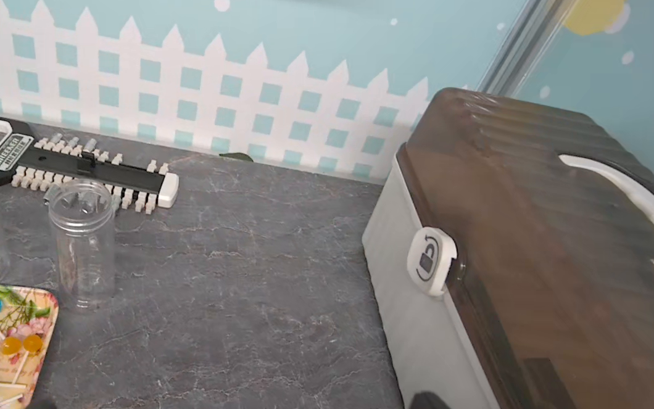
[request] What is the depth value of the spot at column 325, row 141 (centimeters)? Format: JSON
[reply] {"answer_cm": 69.0}
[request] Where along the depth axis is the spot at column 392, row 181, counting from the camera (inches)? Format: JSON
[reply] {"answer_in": 19.9}
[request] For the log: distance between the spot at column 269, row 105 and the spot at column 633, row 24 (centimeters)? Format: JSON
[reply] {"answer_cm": 41.5}
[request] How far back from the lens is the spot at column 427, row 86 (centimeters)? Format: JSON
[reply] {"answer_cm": 66.3}
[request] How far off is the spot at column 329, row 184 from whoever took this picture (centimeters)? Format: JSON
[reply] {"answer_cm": 65.9}
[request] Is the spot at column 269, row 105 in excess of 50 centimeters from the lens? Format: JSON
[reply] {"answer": true}
